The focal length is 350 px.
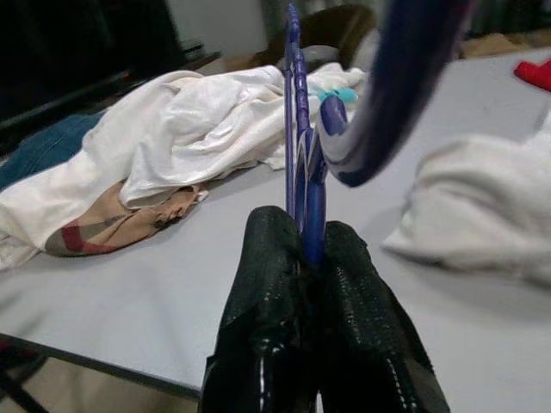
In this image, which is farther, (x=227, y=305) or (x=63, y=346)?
(x=63, y=346)

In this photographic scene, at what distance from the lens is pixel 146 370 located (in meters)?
0.233

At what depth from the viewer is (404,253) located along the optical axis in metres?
0.260

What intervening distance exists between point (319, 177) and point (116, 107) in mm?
458

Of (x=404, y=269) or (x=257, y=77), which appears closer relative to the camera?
(x=404, y=269)

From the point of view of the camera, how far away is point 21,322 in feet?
0.989

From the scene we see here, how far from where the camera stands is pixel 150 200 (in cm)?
40.3

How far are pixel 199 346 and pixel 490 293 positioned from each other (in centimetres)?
19.7

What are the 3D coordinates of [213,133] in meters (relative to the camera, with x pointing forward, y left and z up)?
(0.431, 0.075, 0.085)

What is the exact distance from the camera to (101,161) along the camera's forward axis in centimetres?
41.6

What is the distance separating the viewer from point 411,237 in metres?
0.253

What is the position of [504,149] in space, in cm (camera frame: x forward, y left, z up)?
(21.9, -14.6, 3.4)

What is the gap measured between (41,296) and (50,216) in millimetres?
95

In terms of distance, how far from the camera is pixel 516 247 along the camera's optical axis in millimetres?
207

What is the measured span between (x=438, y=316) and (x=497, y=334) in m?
0.032

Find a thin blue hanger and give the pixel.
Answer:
[298, 113]

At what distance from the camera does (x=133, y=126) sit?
1.414ft

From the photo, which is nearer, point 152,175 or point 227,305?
point 227,305
